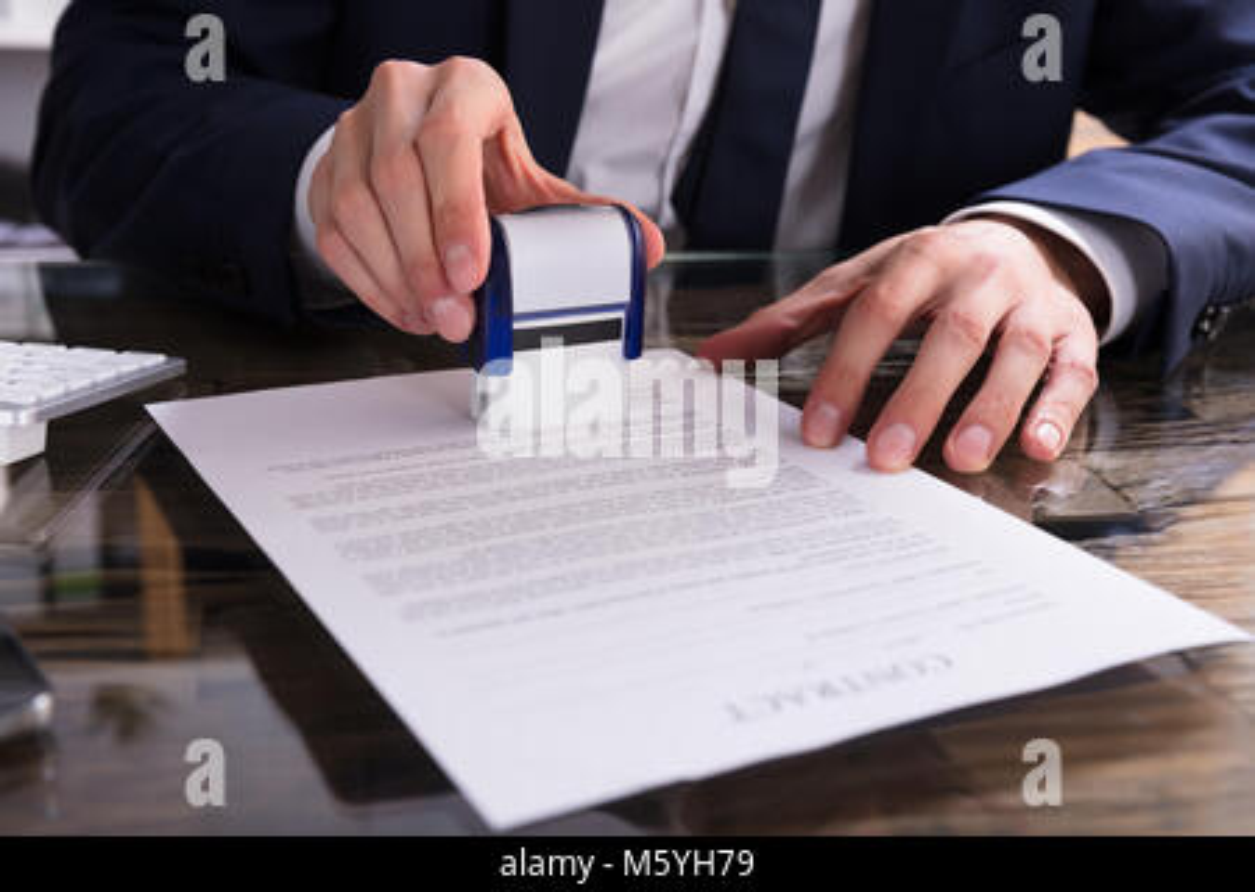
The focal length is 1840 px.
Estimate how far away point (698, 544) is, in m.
0.58
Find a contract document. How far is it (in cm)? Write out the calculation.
Pixel: (653, 589)
Edges: (160, 422), (1239, 639)
Size in the image = sqrt((1239 - 160)**2 + (639 - 422)**2) = 1101 px
Real size ~ 33.0 cm
Depth = focal length * real size / size in the image = 1840 * 33.0 / 1101 = 55.1 cm
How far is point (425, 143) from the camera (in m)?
0.68
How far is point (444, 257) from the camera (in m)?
0.66
